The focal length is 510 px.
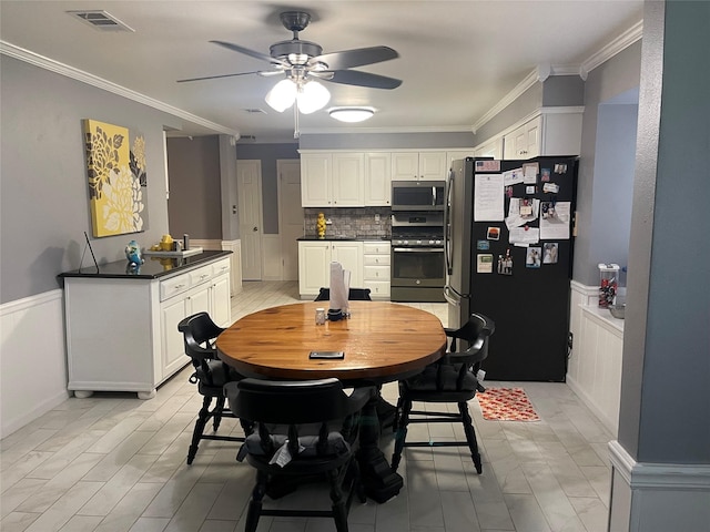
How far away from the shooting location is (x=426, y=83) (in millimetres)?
4301

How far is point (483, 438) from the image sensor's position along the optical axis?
10.0 feet

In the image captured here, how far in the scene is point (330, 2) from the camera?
2.52 meters

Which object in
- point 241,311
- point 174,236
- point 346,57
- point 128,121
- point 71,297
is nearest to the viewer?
point 346,57

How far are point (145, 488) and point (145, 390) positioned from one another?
1.22 meters

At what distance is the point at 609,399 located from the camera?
3174mm

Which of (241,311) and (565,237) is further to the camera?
(241,311)

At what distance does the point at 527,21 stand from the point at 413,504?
2.58 meters

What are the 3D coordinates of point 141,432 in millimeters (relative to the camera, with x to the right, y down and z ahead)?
(-1318, 1030, 3139)

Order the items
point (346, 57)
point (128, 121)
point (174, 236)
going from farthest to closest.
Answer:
point (174, 236) > point (128, 121) > point (346, 57)

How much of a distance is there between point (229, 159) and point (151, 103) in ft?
7.76

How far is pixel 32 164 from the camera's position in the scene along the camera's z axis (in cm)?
335

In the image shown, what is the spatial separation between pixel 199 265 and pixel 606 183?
3208 millimetres

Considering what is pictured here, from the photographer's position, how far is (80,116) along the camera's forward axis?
12.7 ft

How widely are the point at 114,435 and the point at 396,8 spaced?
9.62 ft

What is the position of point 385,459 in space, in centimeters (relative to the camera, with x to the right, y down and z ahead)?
(15, 96, 253)

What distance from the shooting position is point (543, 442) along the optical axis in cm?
299

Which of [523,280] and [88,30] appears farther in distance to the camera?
[523,280]

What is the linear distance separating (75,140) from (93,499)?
259 cm

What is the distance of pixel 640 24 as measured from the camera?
2771 mm

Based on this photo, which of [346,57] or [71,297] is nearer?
[346,57]

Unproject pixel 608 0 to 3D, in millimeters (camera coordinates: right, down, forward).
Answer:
(1231, -1290, 2471)

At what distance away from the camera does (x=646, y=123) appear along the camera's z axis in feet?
4.78
